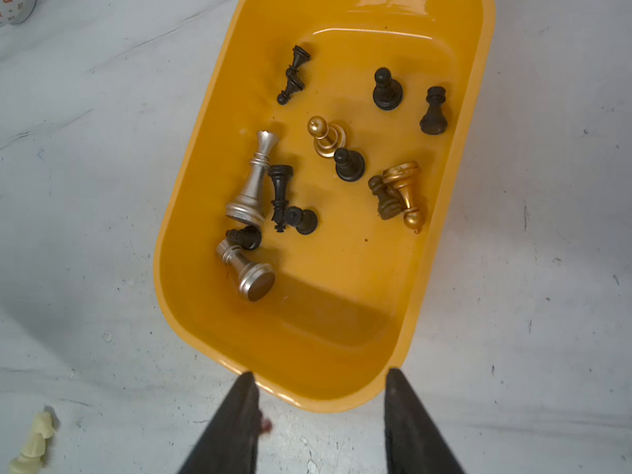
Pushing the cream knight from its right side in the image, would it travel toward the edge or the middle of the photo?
The edge
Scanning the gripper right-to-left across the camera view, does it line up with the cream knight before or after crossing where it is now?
After
